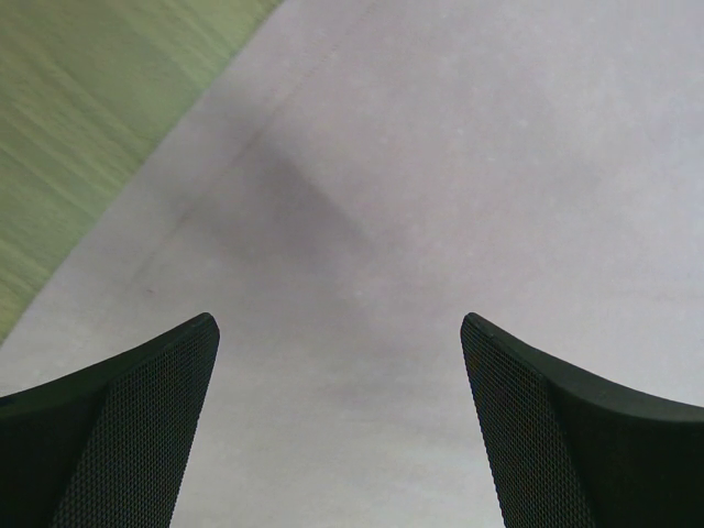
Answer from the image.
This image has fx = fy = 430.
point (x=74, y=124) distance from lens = 17 centimeters
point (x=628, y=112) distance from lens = 21 centimeters
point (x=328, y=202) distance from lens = 19 centimeters
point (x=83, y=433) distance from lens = 8 centimeters
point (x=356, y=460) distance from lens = 22 centimeters
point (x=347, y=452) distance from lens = 22 centimeters
